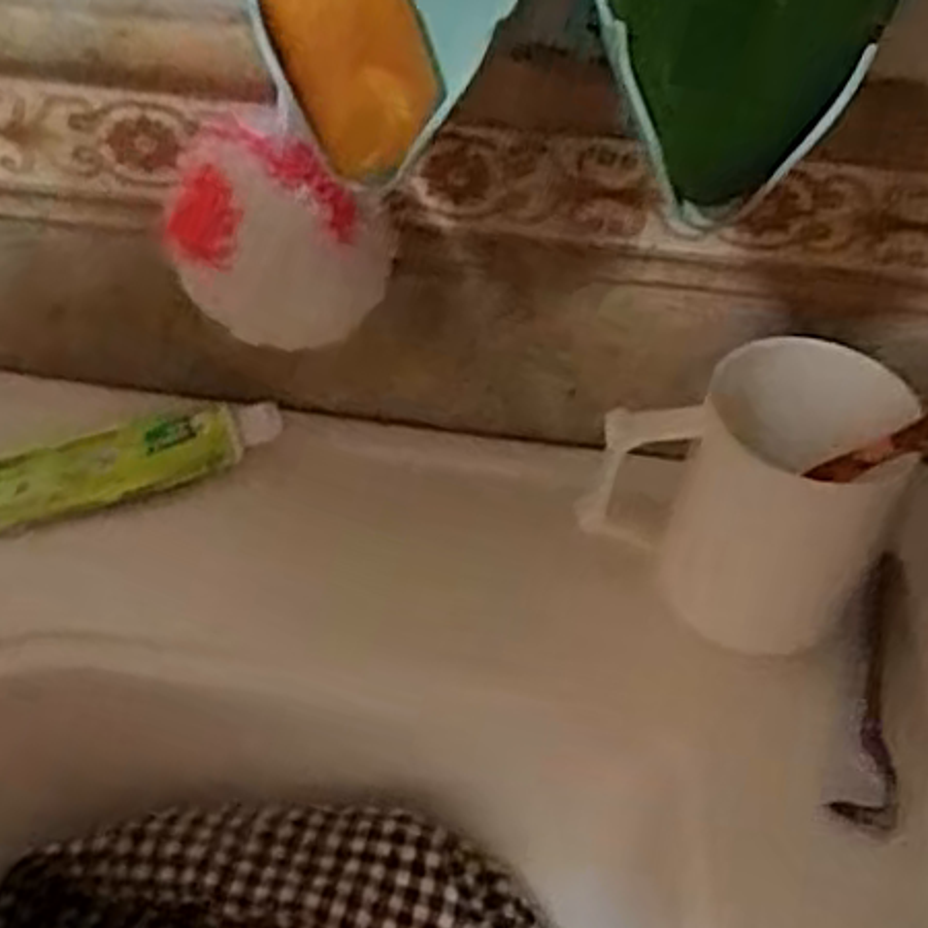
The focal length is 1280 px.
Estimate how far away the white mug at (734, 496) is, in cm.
48.6
